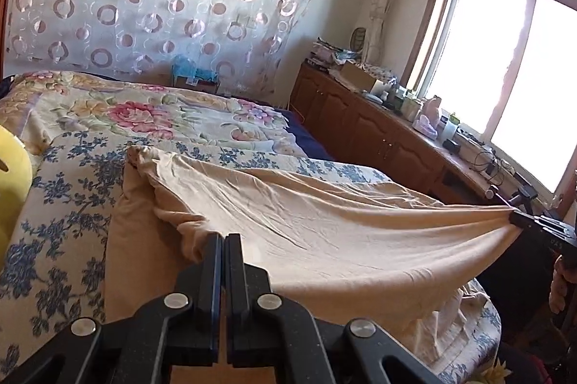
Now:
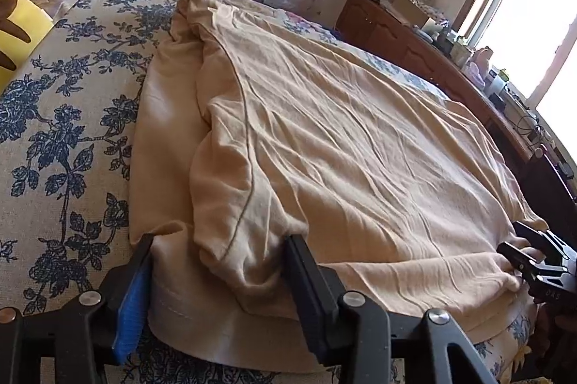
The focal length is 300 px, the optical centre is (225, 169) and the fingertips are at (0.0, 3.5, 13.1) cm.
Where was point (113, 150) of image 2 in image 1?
[93, 303]
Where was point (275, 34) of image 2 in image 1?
[206, 174]
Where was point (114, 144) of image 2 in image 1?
[93, 299]
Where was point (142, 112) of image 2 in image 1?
[108, 273]
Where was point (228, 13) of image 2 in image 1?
[168, 161]
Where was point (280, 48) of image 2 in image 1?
[209, 190]
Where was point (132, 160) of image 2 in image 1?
[106, 310]
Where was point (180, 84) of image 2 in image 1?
[135, 243]
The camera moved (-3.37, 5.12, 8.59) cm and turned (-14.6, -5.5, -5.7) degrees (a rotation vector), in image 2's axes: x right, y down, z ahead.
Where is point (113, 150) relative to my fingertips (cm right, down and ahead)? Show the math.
In image 1: (93, 303)
Lens distortion: too large to triangulate
Depth by eye: about 15.1 cm
Right of the camera: about -5.9 cm
Down from the camera: about -1.0 cm
Offset = (right, down, depth) - fingertips = (-5.9, -1.0, 15.1) - (0.0, 3.5, 13.1) = (-5.9, -4.5, 2.0) cm
Is that point where the fingertips would close? no
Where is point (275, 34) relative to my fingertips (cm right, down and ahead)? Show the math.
In image 1: (206, 174)
Lens distortion: too large to triangulate
Depth by eye: about 28.4 cm
Right of the camera: about 5.2 cm
Down from the camera: about -14.0 cm
Offset = (right, down, depth) - fingertips = (5.2, -14.0, 28.4) - (0.0, 3.5, 13.1) = (5.2, -17.5, 15.3) cm
Is that point where the fingertips would close? no
